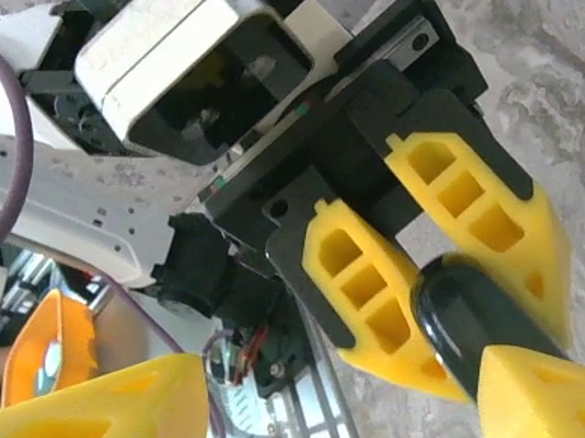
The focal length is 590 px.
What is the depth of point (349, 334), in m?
0.149
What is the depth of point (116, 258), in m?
0.492
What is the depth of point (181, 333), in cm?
72.0
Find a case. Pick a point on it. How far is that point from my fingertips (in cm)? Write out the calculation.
Where the fingertips would meet: pixel (343, 378), depth ≈ 9.3 cm
Case: pixel (486, 313), depth ≈ 12.8 cm
Forward = object depth − fingertip depth = 12.8 − 9.3 = 3.5 cm
Right of the fingertips ≈ 3.1 cm
Down from the fingertips ≈ -0.1 cm
Straight-line distance = √(forward² + right² + down²) = √(3.5² + 3.1² + (-0.1)²) = 4.7 cm
